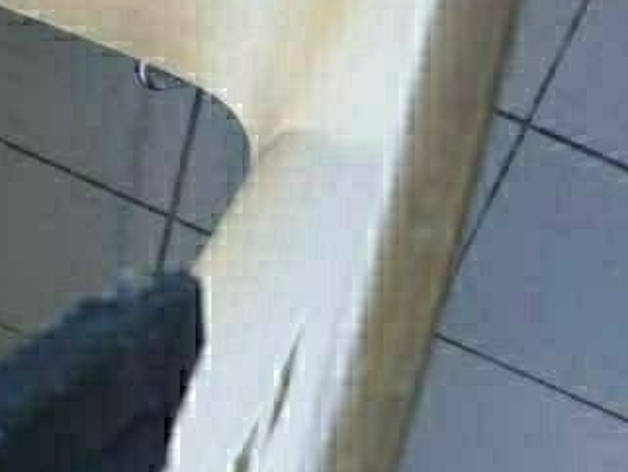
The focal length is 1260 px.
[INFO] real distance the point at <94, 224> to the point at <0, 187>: 0.1 m
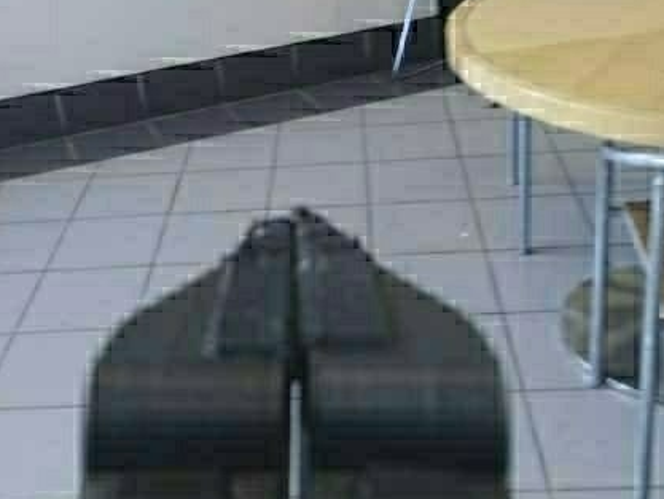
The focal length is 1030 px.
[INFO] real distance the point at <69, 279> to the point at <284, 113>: 1.0 m
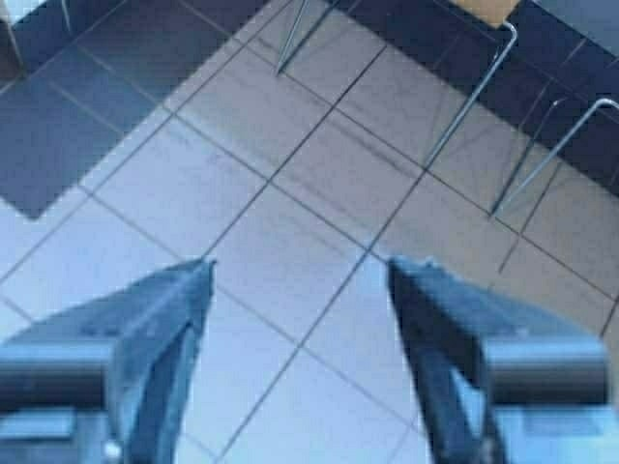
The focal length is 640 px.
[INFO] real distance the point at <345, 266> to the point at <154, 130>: 0.5 m
